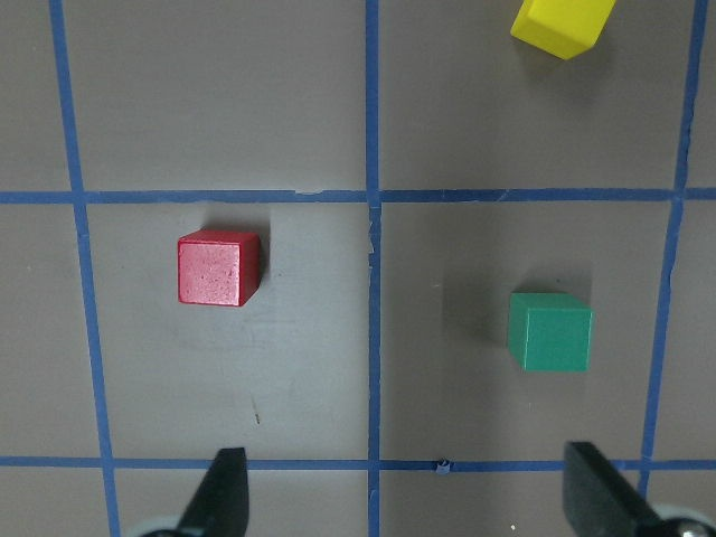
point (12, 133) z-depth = 41.0 centimetres
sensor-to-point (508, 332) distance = 43.0 centimetres
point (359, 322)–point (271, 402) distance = 10.6 centimetres
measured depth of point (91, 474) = 47.0 centimetres
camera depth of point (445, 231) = 41.9 centimetres
